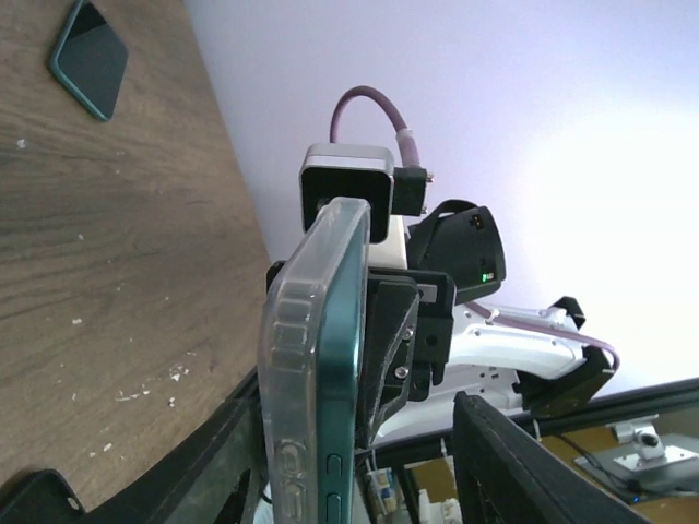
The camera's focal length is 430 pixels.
What is the direct line distance between the surface at x=98, y=69 and the phone seen at x=322, y=372? [inches] Reply in plain English. Answer: Taking depth into account, the surface at x=98, y=69 and the phone seen at x=322, y=372 are 20.4 inches apart.
Is the gap between the camera and the surface at x=98, y=69 smaller than 7 inches? (Y/N) Answer: N.
For this image, determine the depth of the phone seen at x=322, y=372. [inches] Reply in plain English. Answer: The camera's distance to the phone seen at x=322, y=372 comes out to 3.1 inches.
What is the direct line distance between the surface at x=263, y=278 and the surface at x=68, y=66? [inches] Reply in plain English. Answer: A string stretched from the surface at x=263, y=278 to the surface at x=68, y=66 would measure 16.7 inches.
What's the depth to the surface at x=190, y=408? [inches] Reply in plain English. Answer: The camera sees the surface at x=190, y=408 at a depth of 18.0 inches.
Distance of the surface at x=68, y=66 from camera < 30 inches? (Y/N) Answer: Y.
